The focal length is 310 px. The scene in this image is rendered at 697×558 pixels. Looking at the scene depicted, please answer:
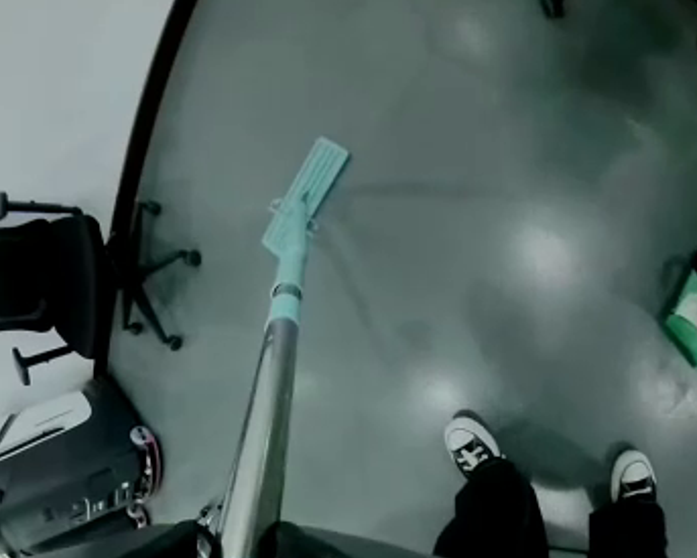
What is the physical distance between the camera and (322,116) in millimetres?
926

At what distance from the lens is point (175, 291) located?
3.959 ft

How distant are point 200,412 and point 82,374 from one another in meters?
1.000

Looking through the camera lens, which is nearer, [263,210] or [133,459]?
[263,210]

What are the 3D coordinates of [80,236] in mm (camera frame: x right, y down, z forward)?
(-840, -203, 781)

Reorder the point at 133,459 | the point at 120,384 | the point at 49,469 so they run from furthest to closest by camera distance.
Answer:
the point at 120,384
the point at 133,459
the point at 49,469

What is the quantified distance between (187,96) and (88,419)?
5.669 feet

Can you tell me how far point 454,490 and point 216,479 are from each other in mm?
1029

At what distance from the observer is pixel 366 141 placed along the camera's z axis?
34.18 inches

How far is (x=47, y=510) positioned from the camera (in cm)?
69.2

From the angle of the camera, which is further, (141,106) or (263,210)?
(141,106)

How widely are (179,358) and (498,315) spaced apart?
47.79 inches

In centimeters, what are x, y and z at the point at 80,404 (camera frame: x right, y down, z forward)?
(-149.0, 64.4, 118.5)

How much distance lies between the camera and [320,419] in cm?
89.2

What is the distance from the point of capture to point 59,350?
0.839m

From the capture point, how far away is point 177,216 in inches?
47.17

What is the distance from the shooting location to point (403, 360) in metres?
0.805
